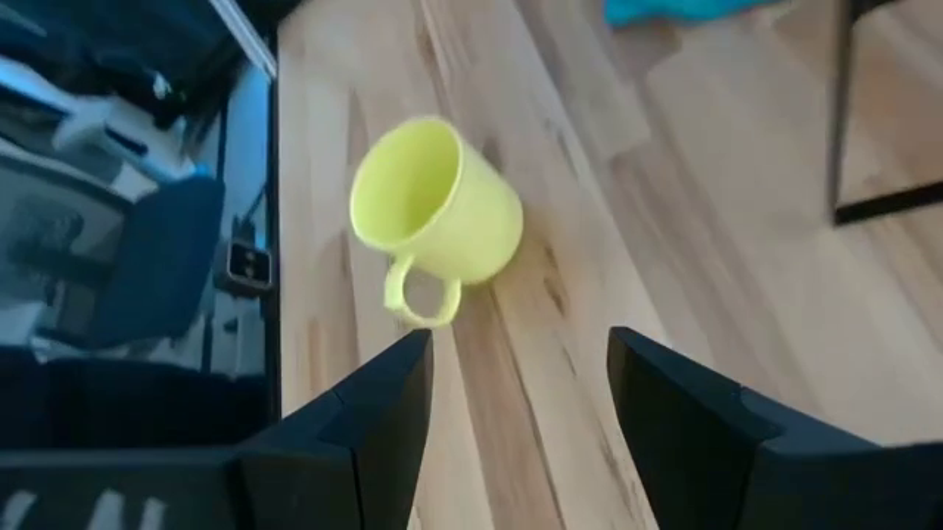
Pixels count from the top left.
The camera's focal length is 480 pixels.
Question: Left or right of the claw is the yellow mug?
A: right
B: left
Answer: B

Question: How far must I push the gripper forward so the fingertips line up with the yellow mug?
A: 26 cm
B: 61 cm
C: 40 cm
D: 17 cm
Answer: D

